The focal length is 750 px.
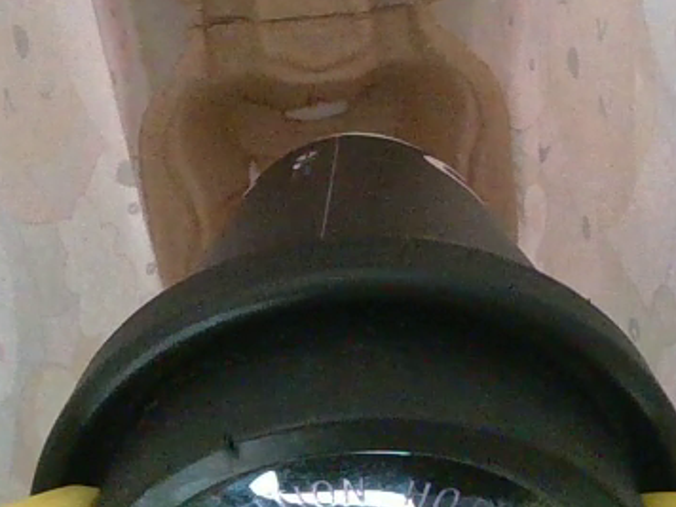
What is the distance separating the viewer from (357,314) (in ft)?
0.27

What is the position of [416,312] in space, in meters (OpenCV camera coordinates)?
(0.009, 0.006, 0.082)

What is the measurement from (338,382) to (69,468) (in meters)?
0.04

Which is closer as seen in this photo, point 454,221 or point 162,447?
point 162,447

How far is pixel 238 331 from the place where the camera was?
83mm

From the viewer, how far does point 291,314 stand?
8.2cm

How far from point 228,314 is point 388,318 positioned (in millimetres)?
17

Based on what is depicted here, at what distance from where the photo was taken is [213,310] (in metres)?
0.08

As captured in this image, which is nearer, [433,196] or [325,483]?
[325,483]

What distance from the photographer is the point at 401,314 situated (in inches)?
3.22

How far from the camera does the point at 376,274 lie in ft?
0.26

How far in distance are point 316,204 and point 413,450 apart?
0.06 m

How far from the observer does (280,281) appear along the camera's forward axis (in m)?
0.08

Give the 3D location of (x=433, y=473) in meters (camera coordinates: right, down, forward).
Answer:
(0.009, 0.020, 0.069)

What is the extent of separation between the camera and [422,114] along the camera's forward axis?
18.9cm
